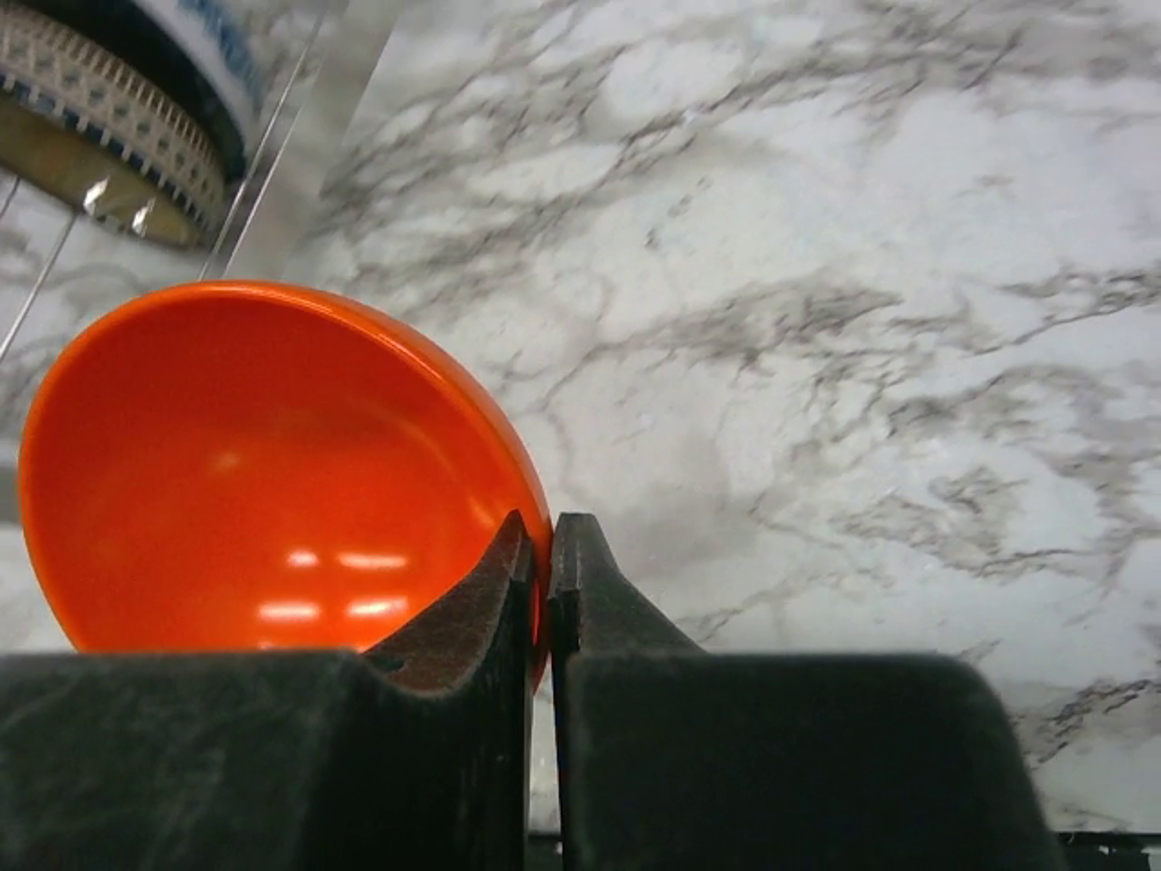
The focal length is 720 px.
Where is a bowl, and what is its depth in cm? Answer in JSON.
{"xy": [274, 472], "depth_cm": 17.4}
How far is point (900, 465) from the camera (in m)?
0.287
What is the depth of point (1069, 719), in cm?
25.8
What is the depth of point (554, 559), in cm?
11.4
